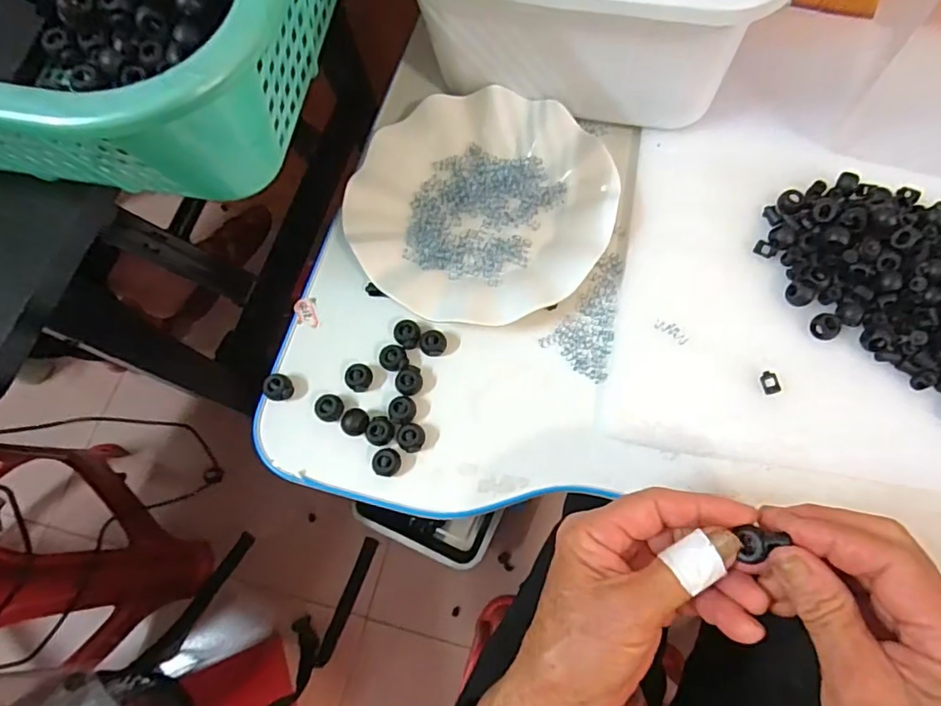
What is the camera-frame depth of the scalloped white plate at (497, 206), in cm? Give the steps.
Edges: (341, 206), (618, 206)
Actual span across the line of sight ≈ 19.8 cm
Span in pixels = 618 - 341 = 277 px
Focal length ≈ 530 px
Depth = focal length · actual span / span in pixels = 530 · 19.8 / 277 = 37.9 cm
